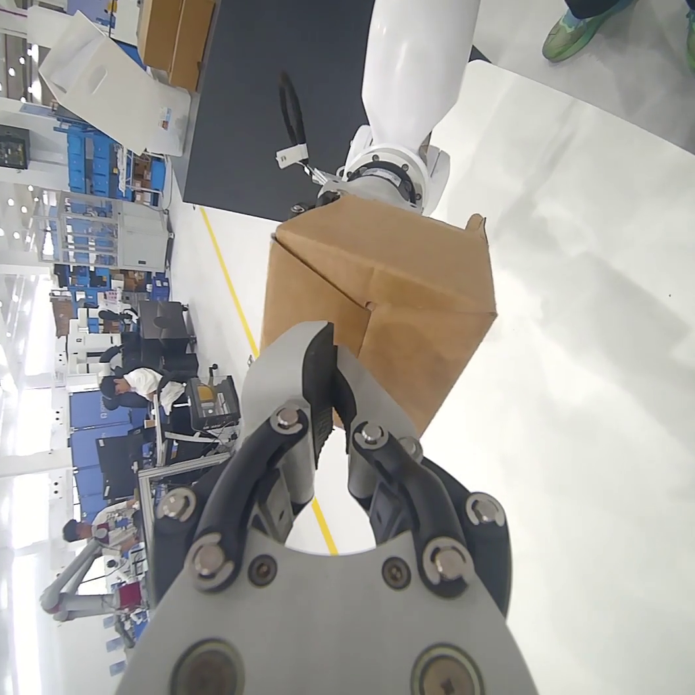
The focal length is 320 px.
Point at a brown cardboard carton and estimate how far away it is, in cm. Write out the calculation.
Location: (405, 290)
Opposite edges: (277, 229), (480, 342)
Apparent span = sqrt((480 - 277)^2 + (342 - 229)^2) = 232 px
Real span ≈ 10.3 cm
Distance from the camera = focal length * real span / apparent span = 320 * 10.3 / 232 = 14.2 cm
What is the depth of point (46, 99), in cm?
437.5
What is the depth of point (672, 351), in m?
0.28
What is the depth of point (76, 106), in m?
0.74
